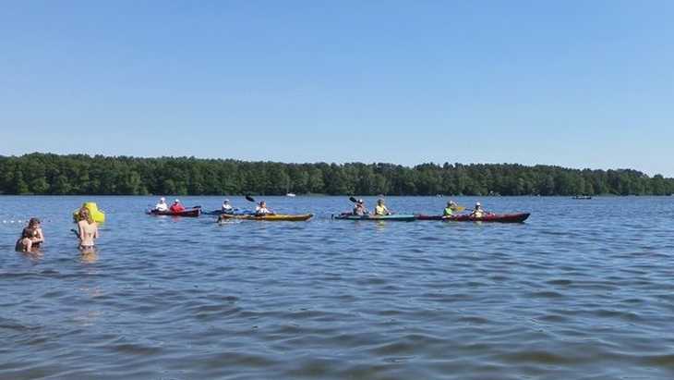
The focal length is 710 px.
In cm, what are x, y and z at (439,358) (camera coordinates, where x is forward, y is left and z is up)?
(827, -118, -195)

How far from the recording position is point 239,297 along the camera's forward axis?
41.5ft

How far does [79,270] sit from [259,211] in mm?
23034

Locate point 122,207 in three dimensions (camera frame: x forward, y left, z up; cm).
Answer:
(7119, 2145, -175)

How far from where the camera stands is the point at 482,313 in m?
10.9

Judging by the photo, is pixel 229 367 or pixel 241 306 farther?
pixel 241 306

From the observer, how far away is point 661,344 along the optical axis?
8.77 metres

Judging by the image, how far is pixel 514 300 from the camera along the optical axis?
40.2 ft

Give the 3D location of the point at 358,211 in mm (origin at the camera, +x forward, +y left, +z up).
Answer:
(40969, -1248, -1221)

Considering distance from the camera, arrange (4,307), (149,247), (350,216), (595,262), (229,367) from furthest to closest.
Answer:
1. (350,216)
2. (149,247)
3. (595,262)
4. (4,307)
5. (229,367)

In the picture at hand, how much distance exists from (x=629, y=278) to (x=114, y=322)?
34.9 feet

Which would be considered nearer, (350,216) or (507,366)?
(507,366)

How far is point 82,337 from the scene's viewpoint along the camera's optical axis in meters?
9.31

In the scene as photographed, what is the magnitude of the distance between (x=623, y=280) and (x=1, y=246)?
1979cm

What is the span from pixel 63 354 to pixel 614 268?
13.4m

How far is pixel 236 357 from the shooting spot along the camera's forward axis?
326 inches

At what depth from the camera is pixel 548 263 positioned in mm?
18438

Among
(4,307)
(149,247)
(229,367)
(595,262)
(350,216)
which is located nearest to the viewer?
(229,367)

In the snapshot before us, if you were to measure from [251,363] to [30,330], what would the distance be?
3614mm

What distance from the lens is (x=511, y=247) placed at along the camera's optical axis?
2392 centimetres

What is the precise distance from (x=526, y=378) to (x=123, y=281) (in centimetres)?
986

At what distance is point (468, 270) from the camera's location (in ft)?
55.1

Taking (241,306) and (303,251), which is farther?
(303,251)
